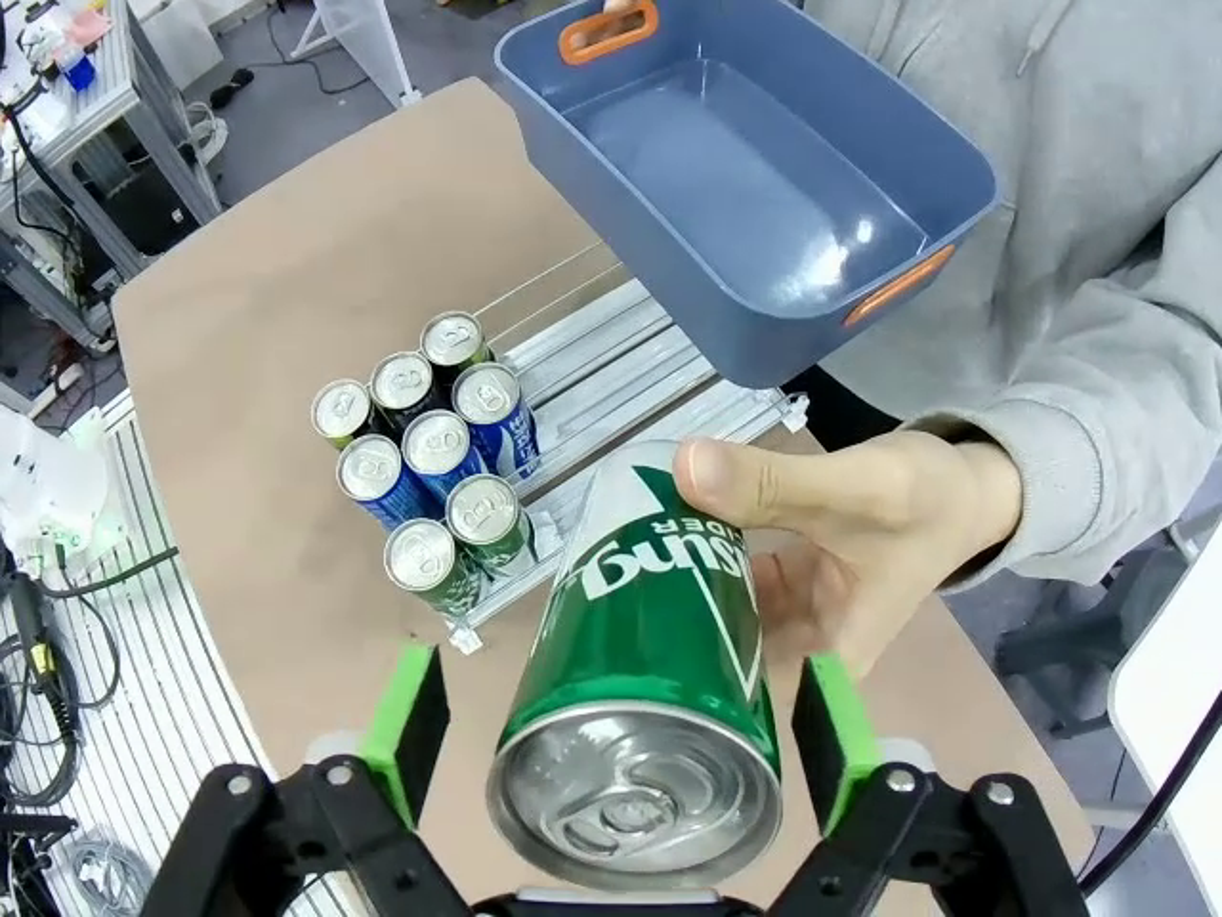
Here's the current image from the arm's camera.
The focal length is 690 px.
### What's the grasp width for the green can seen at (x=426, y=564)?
approximately 46 millimeters

